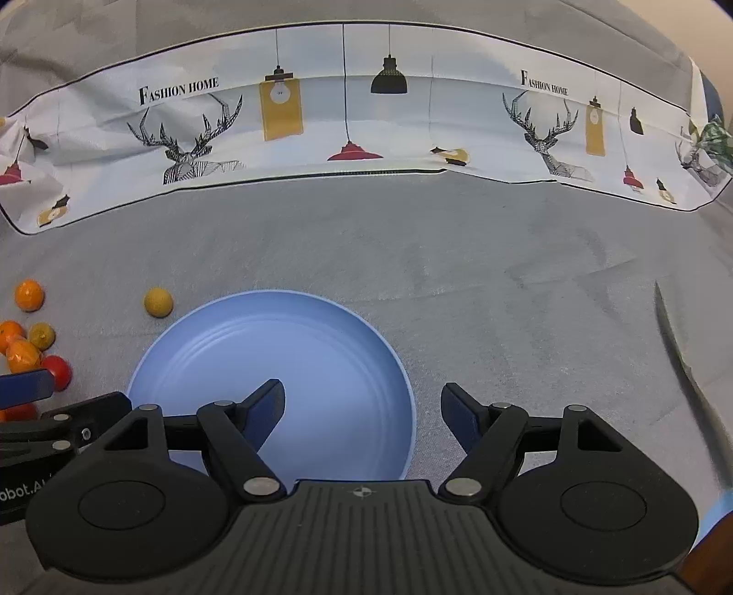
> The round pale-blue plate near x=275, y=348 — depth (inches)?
9.9in
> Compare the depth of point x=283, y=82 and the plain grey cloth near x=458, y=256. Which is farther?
point x=283, y=82
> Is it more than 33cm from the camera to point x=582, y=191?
yes
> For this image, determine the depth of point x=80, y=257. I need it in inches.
12.0in
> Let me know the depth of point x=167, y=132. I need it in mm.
417mm
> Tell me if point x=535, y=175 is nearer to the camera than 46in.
yes
